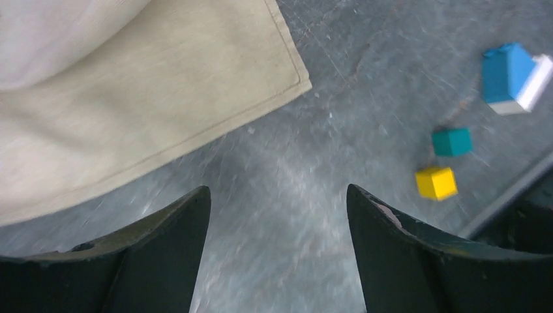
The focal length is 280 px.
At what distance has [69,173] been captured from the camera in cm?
22.6

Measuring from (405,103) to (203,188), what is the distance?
24.3 centimetres

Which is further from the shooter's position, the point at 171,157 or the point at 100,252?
the point at 171,157

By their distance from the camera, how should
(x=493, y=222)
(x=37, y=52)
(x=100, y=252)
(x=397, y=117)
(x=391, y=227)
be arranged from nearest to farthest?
(x=100, y=252)
(x=391, y=227)
(x=37, y=52)
(x=397, y=117)
(x=493, y=222)

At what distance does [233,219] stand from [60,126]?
0.160 metres

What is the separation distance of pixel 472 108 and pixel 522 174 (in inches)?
4.35

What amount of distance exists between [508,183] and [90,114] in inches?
17.63

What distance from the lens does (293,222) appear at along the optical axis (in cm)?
27.4

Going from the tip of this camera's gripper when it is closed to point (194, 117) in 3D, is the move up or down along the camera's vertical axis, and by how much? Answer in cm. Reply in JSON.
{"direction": "up", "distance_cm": 5.4}

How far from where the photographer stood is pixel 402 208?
302 millimetres

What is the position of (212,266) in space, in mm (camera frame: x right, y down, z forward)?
(-63, 100, 257)

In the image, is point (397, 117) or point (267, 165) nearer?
point (267, 165)

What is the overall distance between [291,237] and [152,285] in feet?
0.660

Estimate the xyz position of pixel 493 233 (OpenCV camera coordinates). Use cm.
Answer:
(24.6, 8.8, 32.4)

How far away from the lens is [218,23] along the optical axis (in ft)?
0.815

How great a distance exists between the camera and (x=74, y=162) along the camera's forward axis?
0.743ft

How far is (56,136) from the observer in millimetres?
223

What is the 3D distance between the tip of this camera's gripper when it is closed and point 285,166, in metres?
0.121

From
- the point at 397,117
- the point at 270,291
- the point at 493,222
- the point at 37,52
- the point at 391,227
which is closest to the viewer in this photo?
the point at 391,227

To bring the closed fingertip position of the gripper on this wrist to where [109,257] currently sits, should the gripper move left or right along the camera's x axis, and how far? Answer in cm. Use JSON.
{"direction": "left", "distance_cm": 3.7}

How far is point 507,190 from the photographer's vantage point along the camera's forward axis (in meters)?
0.336

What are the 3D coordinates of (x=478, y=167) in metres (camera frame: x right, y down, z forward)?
(0.229, 0.012, 0.325)

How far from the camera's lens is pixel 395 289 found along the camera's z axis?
0.286 ft

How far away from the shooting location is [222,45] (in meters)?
0.250

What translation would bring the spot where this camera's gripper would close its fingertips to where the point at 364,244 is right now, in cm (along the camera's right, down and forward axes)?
(3.7, 1.8, -3.1)

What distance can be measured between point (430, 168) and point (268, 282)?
20.7 cm
